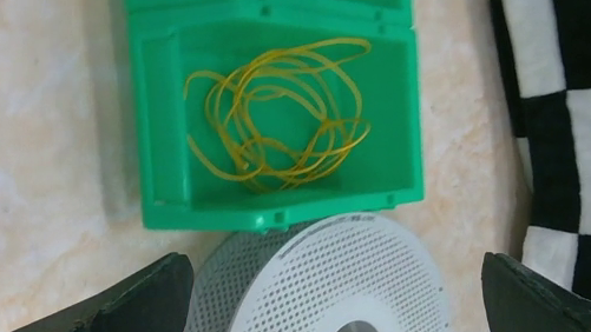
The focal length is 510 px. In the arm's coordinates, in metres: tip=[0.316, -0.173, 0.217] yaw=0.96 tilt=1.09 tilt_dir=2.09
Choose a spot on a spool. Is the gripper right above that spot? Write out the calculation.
Spool: pixel (299, 324)
Spot straight below the gripper: (120, 242)
Gap right in the image: about 0.087 m
Gap up in the image: about -0.049 m
Image right, in the arm's axes = (cos(yaw), sin(yaw)) = (cos(0.96), sin(0.96)) = (0.574, 0.819)
Image up, in the arm's axes = (-sin(yaw), cos(yaw)) = (-0.819, 0.574)
Move = gap right * image right + gap up * image up = 0.087 * (0.574, 0.819) + (-0.049) * (-0.819, 0.574) = (0.090, 0.043) m
Target = tip + move = (0.316, -0.173) + (0.090, 0.043) = (0.406, -0.130) m
Length of the move = sqrt(0.090^2 + 0.043^2) = 0.100 m
Lined up (within 0.02 m)? 0.100 >= 0.02, so no
